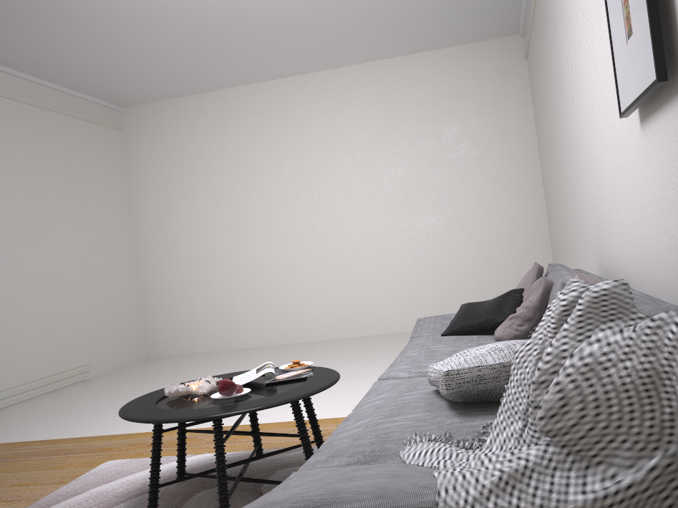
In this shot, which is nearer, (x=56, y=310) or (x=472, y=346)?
(x=472, y=346)

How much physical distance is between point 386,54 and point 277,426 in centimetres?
486

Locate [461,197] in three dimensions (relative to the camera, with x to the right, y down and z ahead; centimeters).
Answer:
(141, -65, 724)

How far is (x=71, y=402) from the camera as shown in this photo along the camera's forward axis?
5.71 metres

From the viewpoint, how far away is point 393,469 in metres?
1.40

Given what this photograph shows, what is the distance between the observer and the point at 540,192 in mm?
7022

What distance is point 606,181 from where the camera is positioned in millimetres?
3139

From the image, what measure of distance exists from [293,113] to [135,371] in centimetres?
349

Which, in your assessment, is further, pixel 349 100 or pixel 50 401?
pixel 349 100

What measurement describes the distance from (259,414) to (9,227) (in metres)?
3.51

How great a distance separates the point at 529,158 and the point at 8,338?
5600mm

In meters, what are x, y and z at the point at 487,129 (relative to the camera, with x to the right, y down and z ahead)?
(1.69, -1.43, 7.15)

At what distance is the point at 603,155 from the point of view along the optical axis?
10.3ft

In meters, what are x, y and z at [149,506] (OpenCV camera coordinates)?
(-0.76, 1.02, 2.61)

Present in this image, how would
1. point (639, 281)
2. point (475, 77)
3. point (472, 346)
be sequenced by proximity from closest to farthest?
point (639, 281) → point (472, 346) → point (475, 77)

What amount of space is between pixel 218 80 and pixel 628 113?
19.8 feet

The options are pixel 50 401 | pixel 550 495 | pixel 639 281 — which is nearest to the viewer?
pixel 550 495

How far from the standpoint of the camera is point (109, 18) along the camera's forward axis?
544 centimetres

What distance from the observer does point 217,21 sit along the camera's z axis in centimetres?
574

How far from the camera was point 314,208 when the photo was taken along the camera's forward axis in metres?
7.67

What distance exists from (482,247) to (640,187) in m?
4.77

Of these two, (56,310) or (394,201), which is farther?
(394,201)

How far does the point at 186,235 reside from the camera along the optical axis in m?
8.09
